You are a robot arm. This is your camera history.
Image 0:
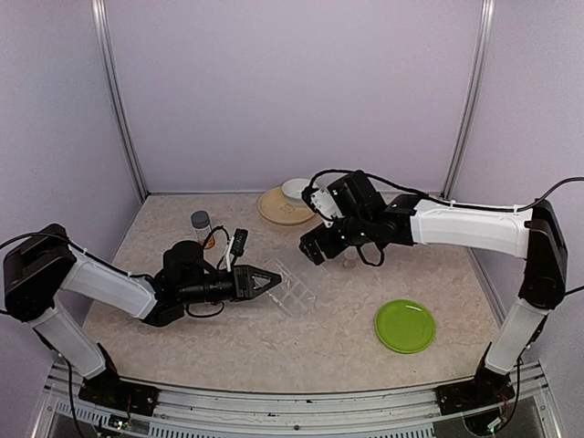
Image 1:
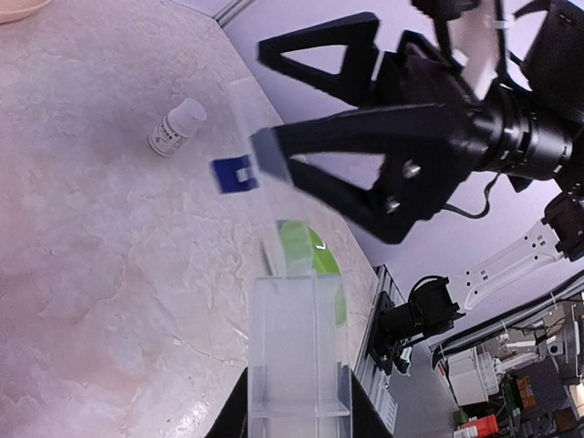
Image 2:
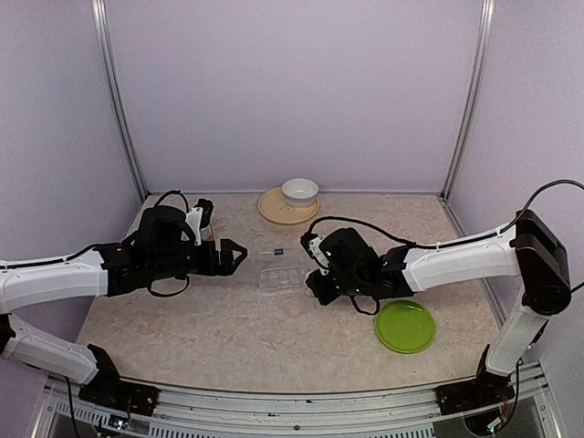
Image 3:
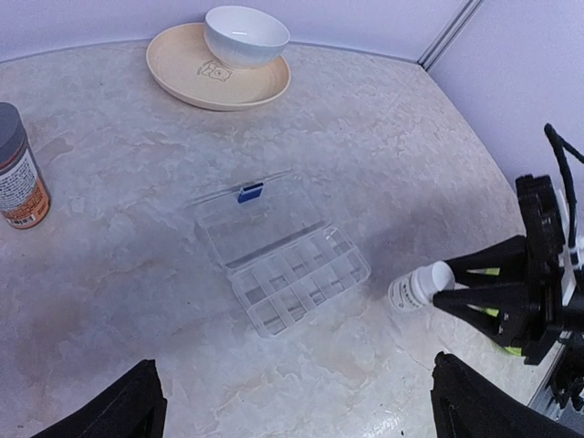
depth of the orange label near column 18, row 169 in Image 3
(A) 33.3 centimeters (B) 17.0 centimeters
B
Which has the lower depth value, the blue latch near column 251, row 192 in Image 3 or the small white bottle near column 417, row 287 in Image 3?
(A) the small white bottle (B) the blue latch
A
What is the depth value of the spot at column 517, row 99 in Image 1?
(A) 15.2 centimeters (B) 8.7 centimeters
A
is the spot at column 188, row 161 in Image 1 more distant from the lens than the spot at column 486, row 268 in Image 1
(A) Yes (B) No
B
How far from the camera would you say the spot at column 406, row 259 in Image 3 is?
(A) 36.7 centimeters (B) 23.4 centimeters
A
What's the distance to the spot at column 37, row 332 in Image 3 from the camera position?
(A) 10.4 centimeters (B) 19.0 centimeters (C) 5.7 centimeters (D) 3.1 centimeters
B
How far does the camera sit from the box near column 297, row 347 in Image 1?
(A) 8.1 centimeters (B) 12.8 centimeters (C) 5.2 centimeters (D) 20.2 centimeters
A
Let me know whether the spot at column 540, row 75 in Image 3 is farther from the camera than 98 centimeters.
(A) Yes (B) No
B
